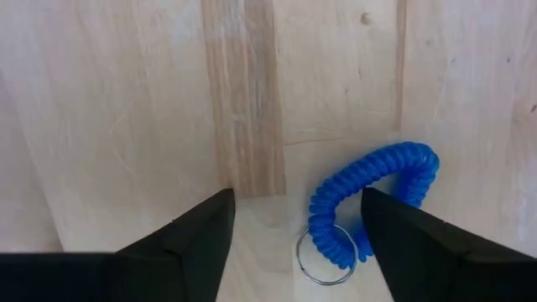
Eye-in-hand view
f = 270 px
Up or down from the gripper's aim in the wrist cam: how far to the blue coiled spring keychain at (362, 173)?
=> 1.5 cm up
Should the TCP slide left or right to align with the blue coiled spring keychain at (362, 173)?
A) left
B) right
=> B)
